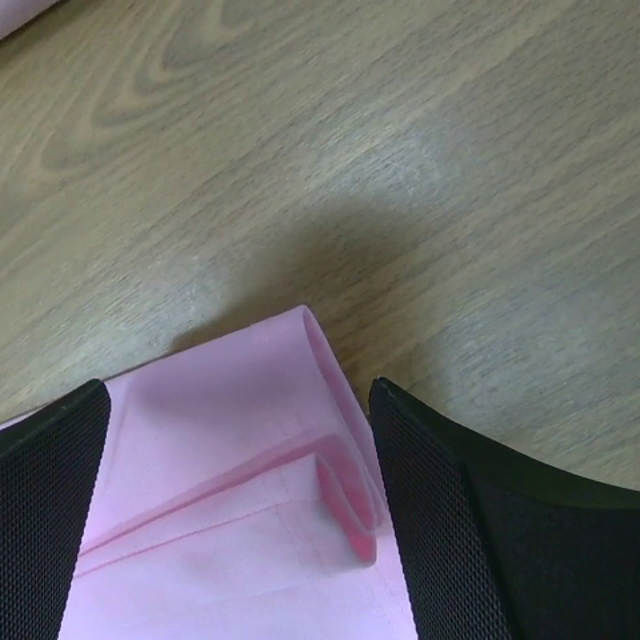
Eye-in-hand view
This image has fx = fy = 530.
1. What distance lies between the pink cloth @ (240, 526) and the tips of the gripper in inches? Roughly is fine. Just the number.
2
